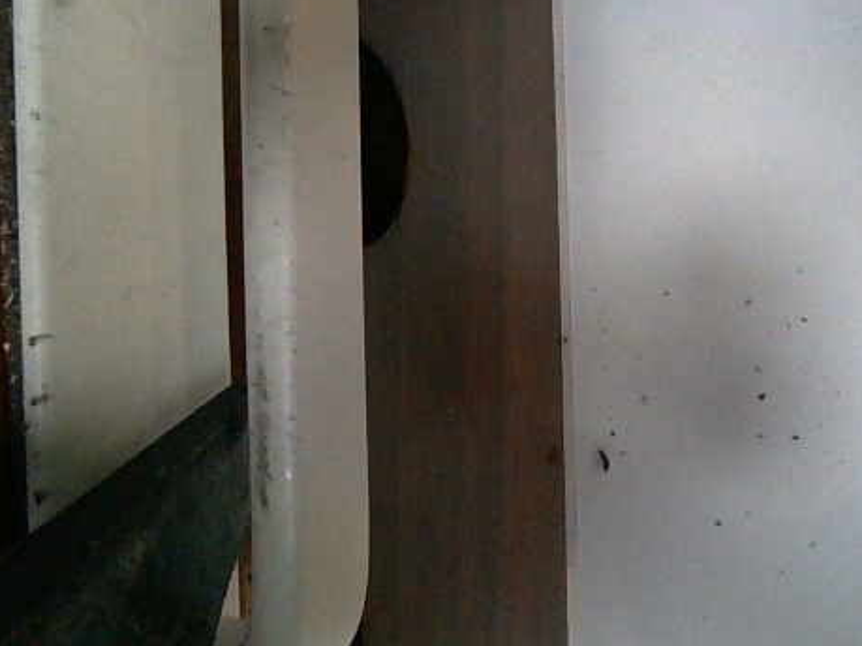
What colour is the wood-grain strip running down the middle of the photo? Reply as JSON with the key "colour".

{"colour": "dark brown"}

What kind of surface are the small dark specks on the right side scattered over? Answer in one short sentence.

They are scattered over a smooth, pale grey-white surface.

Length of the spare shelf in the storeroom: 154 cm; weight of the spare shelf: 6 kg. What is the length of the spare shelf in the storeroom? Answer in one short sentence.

The spare shelf is 154 cm long.

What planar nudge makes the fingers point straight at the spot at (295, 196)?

Needs 2.9 centimetres left and 3.8 centimetres up to point at the spot at (295, 196).

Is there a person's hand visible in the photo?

No, there isn't.

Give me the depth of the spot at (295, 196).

7.7 centimetres from the camera.

